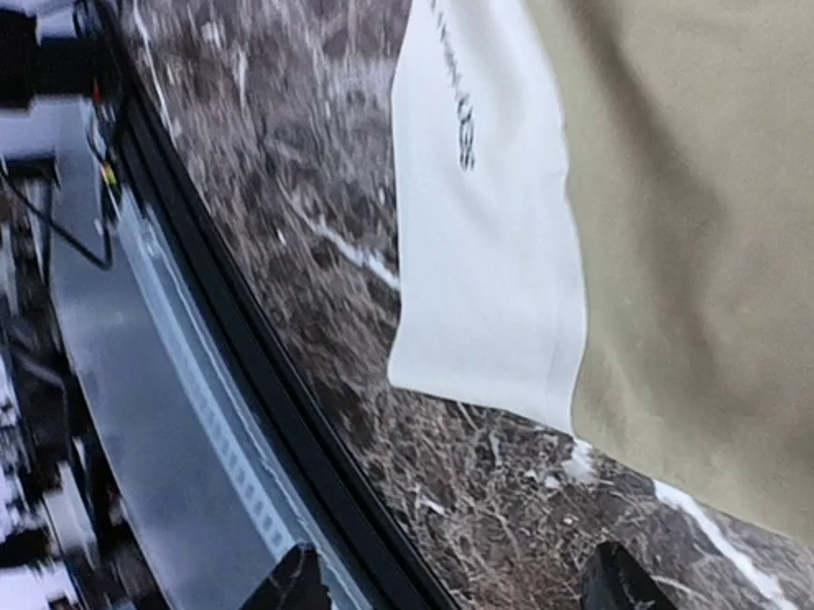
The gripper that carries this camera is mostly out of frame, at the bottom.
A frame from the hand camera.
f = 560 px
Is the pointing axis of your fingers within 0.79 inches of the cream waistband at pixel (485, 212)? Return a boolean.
false
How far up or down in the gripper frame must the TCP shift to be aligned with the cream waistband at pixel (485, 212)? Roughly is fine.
4 centimeters up.
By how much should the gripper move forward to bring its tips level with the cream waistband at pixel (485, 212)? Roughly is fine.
Approximately 10 centimeters.
